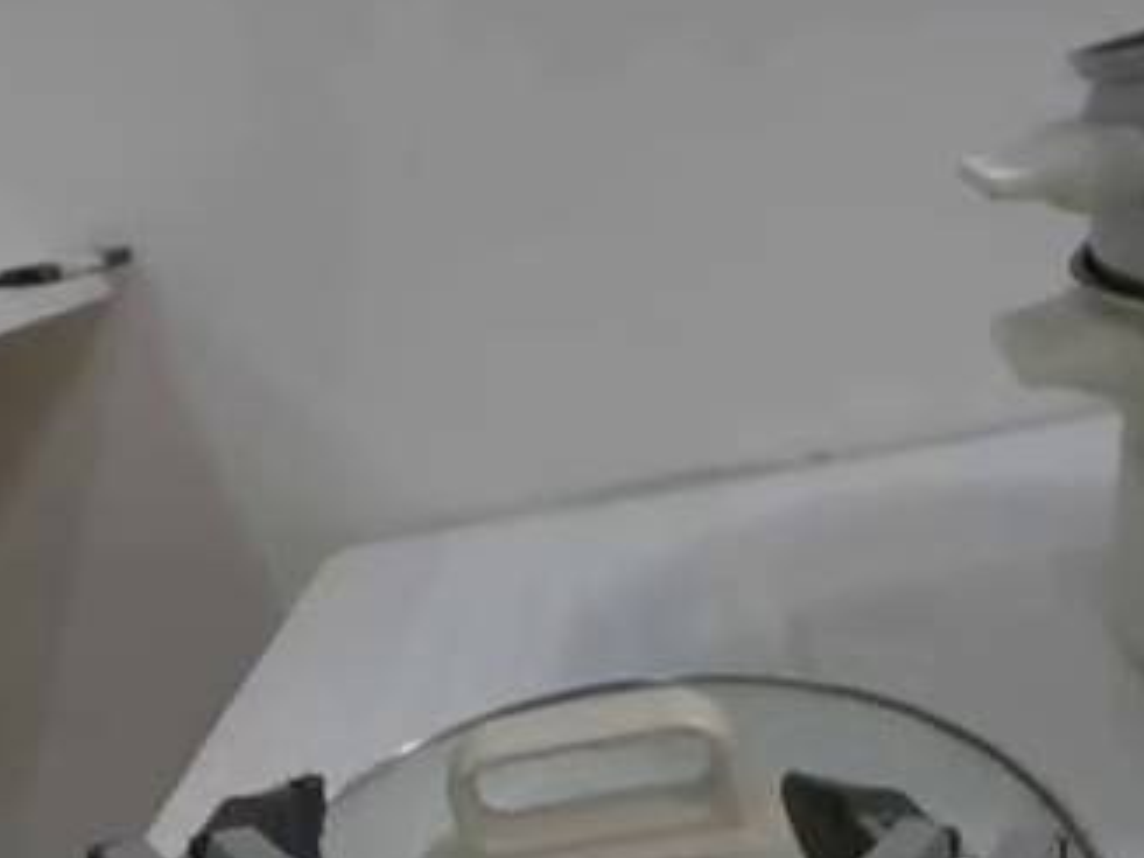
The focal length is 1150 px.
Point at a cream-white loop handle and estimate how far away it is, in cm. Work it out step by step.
Position in the image: (638, 719)
Opposite edges: (581, 702), (600, 841)
Span in pixels = √((600 − 581)² + (841 − 702)²) = 140 px
True span ≈ 4.3 cm
Depth = focal length × true span / span in pixels = 1150 × 4.3 / 140 = 35.3 cm
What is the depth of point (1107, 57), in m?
0.35
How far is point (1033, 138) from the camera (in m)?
0.38
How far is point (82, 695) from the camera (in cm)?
82.9
